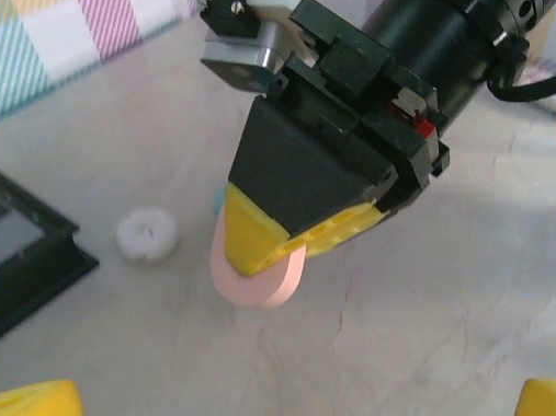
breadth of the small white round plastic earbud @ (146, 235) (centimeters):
5
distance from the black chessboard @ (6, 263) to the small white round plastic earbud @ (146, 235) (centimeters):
9
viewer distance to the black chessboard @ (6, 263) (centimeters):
29
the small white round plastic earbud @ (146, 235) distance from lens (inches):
13
